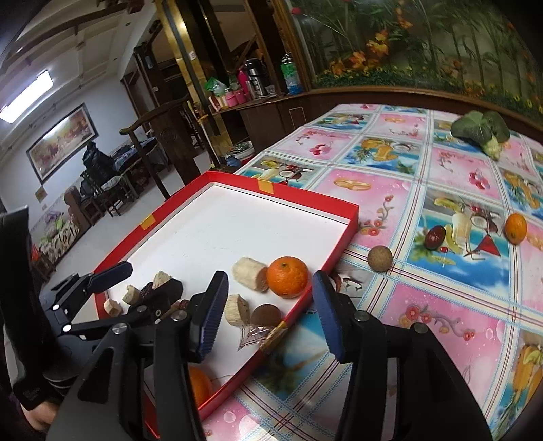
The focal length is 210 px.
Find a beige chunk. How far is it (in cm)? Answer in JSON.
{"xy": [248, 273], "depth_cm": 16.5}
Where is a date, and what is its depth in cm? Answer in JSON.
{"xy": [435, 236], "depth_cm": 14.3}
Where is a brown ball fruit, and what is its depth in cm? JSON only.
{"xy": [380, 259], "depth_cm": 14.7}
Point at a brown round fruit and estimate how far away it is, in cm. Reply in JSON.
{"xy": [266, 315], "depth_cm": 13.9}
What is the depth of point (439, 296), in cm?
11.8
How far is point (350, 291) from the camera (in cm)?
15.5
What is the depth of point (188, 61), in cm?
152.7
